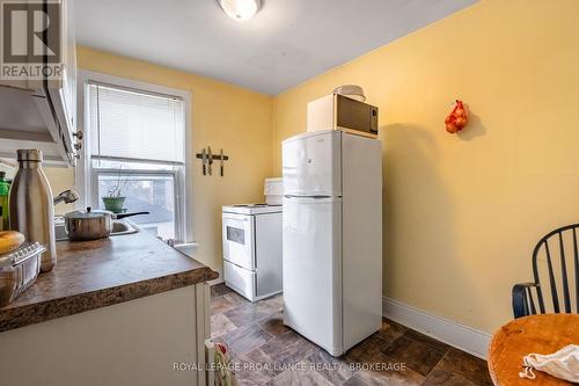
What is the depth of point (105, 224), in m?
1.136
